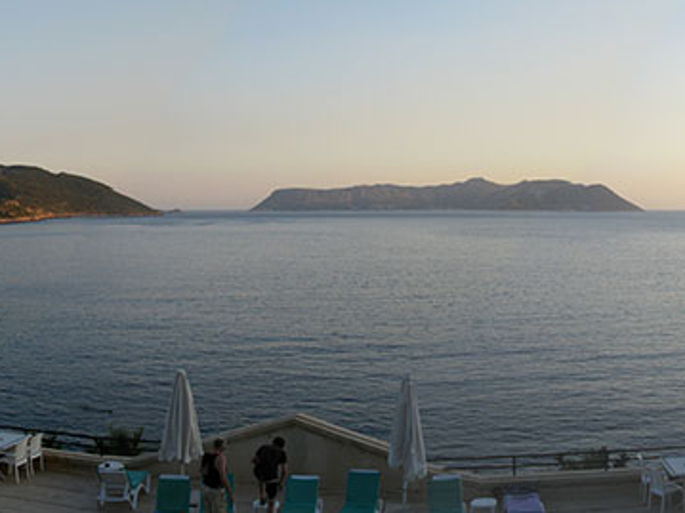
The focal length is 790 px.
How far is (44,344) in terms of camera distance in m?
50.6

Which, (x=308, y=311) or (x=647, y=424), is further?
(x=308, y=311)

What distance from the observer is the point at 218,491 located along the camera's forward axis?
10685mm

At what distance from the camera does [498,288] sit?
2827 inches

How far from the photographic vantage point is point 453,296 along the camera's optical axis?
2618 inches

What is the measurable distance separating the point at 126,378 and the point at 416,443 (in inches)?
1188

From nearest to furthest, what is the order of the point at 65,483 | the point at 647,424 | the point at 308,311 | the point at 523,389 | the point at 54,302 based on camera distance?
the point at 65,483 → the point at 647,424 → the point at 523,389 → the point at 308,311 → the point at 54,302

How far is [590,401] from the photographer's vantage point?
3238 centimetres

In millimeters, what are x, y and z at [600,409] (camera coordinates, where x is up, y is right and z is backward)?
(-6232, 10472, -31338)

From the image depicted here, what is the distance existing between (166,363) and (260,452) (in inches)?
1266

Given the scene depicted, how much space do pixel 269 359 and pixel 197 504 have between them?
30610 mm

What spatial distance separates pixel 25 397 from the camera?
3707 cm

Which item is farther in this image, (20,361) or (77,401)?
(20,361)

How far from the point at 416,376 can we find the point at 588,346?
12.3 metres

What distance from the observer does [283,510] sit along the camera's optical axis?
1118 centimetres

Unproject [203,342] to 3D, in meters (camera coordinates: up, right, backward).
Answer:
(-5.02, -8.01, -47.63)

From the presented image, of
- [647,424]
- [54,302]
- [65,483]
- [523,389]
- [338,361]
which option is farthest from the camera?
[54,302]

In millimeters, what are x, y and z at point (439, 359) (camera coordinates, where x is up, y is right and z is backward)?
(-5416, 5127, -41327)

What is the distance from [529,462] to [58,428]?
17.9m

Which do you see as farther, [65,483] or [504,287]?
[504,287]

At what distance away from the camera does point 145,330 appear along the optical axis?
52887 millimetres

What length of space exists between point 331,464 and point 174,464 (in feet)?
8.60

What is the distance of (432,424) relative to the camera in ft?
98.0
